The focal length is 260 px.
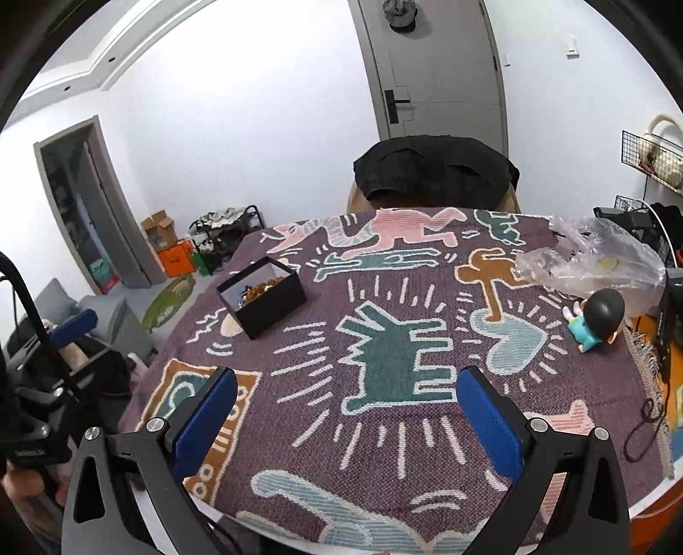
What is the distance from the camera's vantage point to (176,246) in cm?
220.1

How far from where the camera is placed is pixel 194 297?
1.995m

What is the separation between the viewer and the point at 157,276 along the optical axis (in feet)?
7.899

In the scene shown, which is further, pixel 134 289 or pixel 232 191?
pixel 134 289

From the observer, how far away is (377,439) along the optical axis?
23.7cm

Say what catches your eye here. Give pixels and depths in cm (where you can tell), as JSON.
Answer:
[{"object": "box", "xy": [261, 296], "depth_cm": 37.4}, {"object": "little doll", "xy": [596, 317]}, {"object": "crumpled plastic bag", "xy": [597, 260]}, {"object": "blanket", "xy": [383, 308], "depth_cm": 38.8}]

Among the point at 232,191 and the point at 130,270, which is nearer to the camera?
the point at 232,191

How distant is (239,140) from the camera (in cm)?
161.0

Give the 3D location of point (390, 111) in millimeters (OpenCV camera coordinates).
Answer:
(287, -1167, 1375)

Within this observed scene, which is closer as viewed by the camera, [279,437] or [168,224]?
[279,437]

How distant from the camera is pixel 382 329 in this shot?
355 millimetres

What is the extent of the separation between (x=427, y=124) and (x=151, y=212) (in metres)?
2.667

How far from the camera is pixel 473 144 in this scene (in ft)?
2.069

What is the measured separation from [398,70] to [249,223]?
1.579m

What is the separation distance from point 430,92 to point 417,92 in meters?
0.086

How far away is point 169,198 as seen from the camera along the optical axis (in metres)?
1.989

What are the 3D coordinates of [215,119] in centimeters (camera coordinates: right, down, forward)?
(-98.7, -132.5, 149.8)

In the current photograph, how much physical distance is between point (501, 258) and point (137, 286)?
3.519 metres
